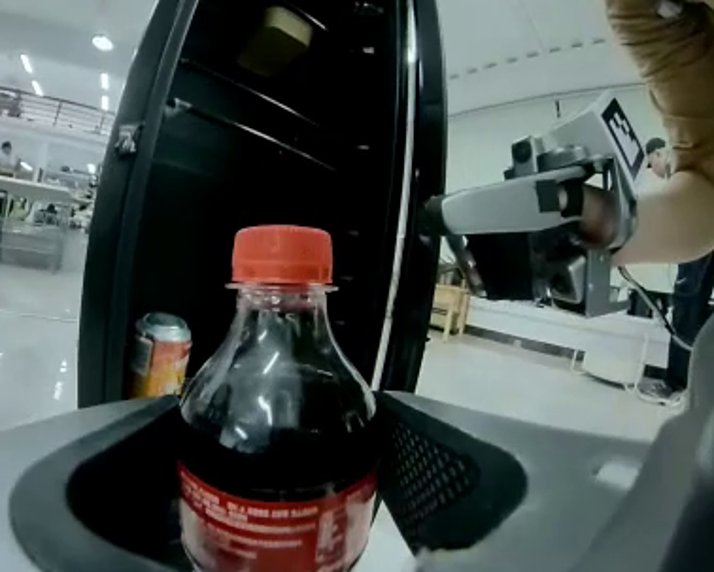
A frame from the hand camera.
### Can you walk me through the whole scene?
A plastic bottle of dark drink with a red cap stands in the foreground, in front of an open dark cabinet with a colourful can nearby. On the right, a hand reaches in near a grey mechanical device with a black-and-white marker on it. Behind is a bright indoor space with pale floors, ceiling lights and tables.

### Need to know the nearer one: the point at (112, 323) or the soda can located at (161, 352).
the point at (112, 323)

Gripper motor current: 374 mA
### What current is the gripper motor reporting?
374 mA

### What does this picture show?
A close view of a red-capped bottle of dark drink in front of a dark cabinet, with a can and a grey mechanical device nearby in a bright room.

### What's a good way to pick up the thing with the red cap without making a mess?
Keep it upright and grip it gently.

